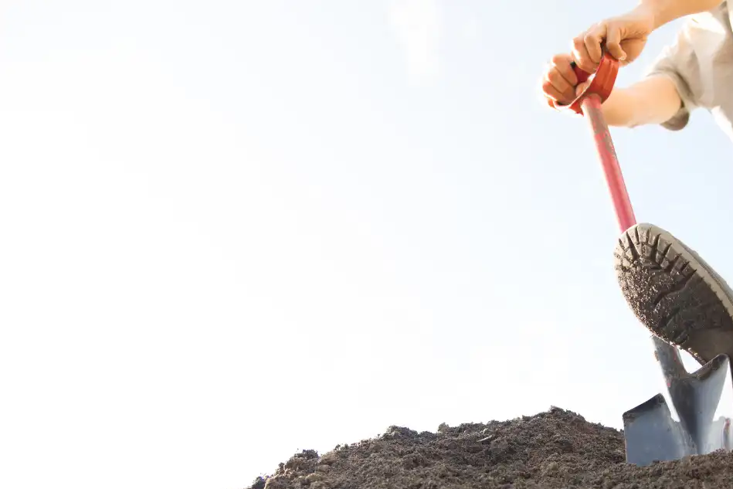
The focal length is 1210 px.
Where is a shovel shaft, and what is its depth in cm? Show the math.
Location: (617, 184)
Opposite edges: (587, 73), (667, 386)
Size in the image = √((667 − 587)² + (386 − 73)²) = 323 px
Real size ≈ 59.6 cm
Distance from the camera = focal length × real size ÷ size in the image = 1210 × 59.6 ÷ 323 = 223.3 cm
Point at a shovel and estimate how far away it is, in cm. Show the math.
Location: (686, 390)
Opposite edges: (602, 51), (694, 451)
Size in the image = √((694 − 602)² + (451 − 51)²) = 410 px
Real size ≈ 67.5 cm
Distance from the camera = focal length × real size ÷ size in the image = 1210 × 67.5 ÷ 410 = 199.2 cm
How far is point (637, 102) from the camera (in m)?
2.53
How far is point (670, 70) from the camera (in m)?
2.65
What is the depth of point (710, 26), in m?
2.51
